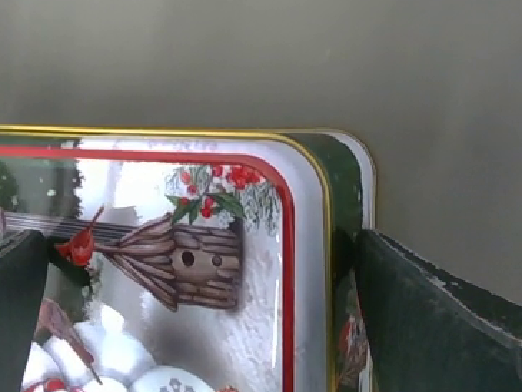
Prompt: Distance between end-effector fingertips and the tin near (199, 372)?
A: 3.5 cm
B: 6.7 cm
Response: A

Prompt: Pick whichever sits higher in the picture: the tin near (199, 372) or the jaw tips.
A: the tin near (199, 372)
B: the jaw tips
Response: B

